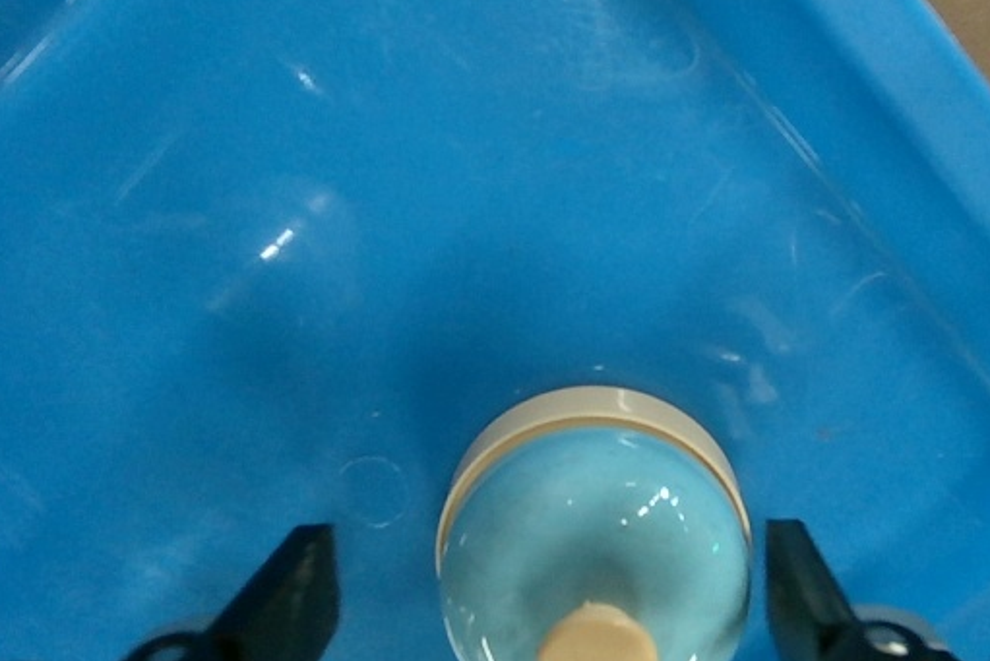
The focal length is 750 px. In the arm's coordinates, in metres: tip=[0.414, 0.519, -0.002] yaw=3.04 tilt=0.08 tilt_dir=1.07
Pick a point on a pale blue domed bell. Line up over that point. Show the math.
Pale blue domed bell: at (595, 545)
Where the gripper would land: (549, 537)
Gap right in the image ≈ 0.011 m
Gap up in the image ≈ 0.018 m
Image right, in the arm's axes = (cos(yaw), sin(yaw)) = (cos(3.04), sin(3.04)) = (-0.995, 0.101)
Image up, in the arm's axes = (-sin(yaw), cos(yaw)) = (-0.101, -0.995)
Move = gap right × image right + gap up × image up = 0.011 × (-0.995, 0.101) + 0.018 × (-0.101, -0.995) = (-0.013, -0.017) m
Target = tip + move = (0.414, 0.519) + (-0.013, -0.017) = (0.401, 0.502) m
Length of the move = √((-0.013)² + (-0.017)²) = 0.021 m
Lined up to begin with (within 0.02 m)? 0.021 ≥ 0.02, so no
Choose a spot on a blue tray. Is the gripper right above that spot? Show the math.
Blue tray: at (905, 47)
Where the gripper would land: (549, 537)
Gap right in the image ≈ 0.059 m
Gap up in the image ≈ 0.101 m
Image right, in the arm's axes = (cos(yaw), sin(yaw)) = (cos(3.04), sin(3.04)) = (-0.995, 0.101)
Image up, in the arm's axes = (-sin(yaw), cos(yaw)) = (-0.101, -0.995)
Move = gap right × image right + gap up × image up = 0.059 × (-0.995, 0.101) + 0.101 × (-0.101, -0.995) = (-0.069, -0.095) m
Target = tip + move = (0.414, 0.519) + (-0.069, -0.095) = (0.345, 0.424) m
Length of the move = √((-0.069)² + (-0.095)²) = 0.117 m
Lined up (within 0.02 m)? 0.117 ≥ 0.02, so no
